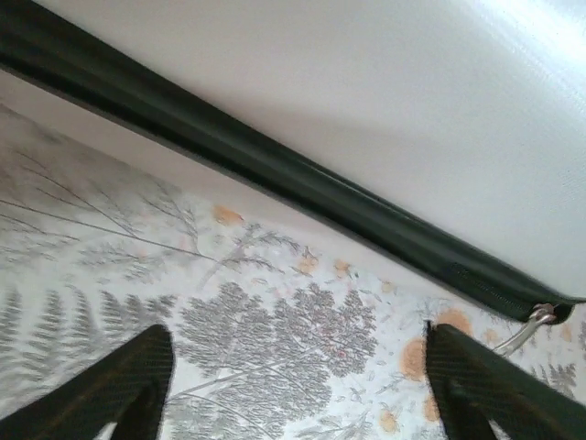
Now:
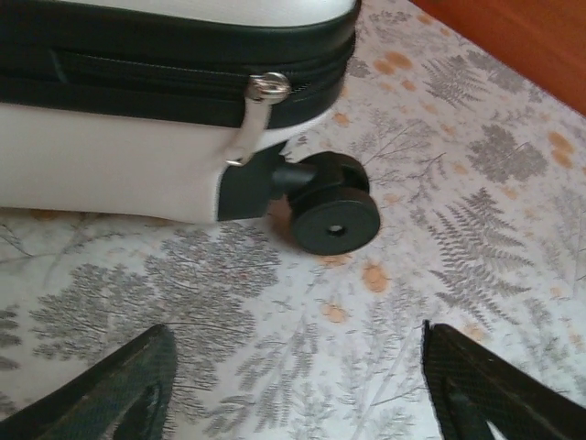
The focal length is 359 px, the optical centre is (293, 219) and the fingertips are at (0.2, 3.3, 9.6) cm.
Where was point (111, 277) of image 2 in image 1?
[247, 305]
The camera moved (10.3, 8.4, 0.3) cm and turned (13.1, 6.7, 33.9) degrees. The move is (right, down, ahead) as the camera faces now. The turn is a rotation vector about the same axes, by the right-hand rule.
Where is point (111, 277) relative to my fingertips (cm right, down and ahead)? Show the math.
Same point in image 1: (247, 305)
Lens distortion: small
Without the rotation = (247, 305) rotated by (-13.1, -6.7, -33.9) degrees = (287, 421)
Parallax in x = 287 − 111 = 176 px
Pixels from centre = 287 − 293 = -6 px
Depth = (focal length × move right − pixels from centre × move ahead) / parallax = (359 × 10.3 − (-6) × 0.3) / 176 = (3697.7 − (-1.8)) / 176 = 3699.5 / 176 = 21.0 cm
Right of the camera ≈ -10.8 cm
Down from the camera ≈ 3.4 cm
Offset = (right, down, depth) − fingertips = (-10.8, 3.4, 21.0) − (0.2, 3.3, 9.6) = (-11.0, 0.1, 11.4) cm
Between the fingers? no
